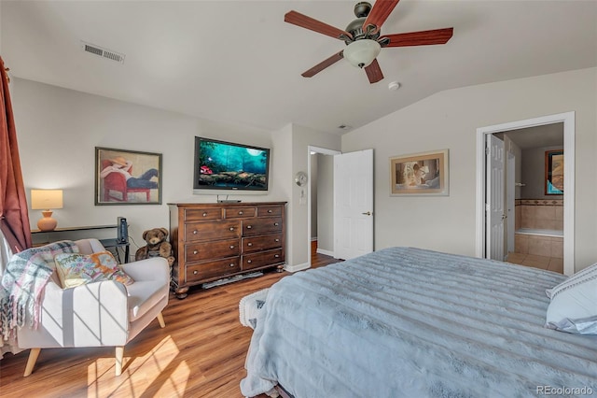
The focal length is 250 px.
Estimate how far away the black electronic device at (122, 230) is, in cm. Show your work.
Edge pixels: (122, 216), (123, 243)
True size ≈ 30.3 cm
Apparent size = √((123 − 122)² + (243 − 216)²) = 27 px
Depth = focal length × true size ÷ apparent size = 250 × 30.3 ÷ 27 = 280.6 cm
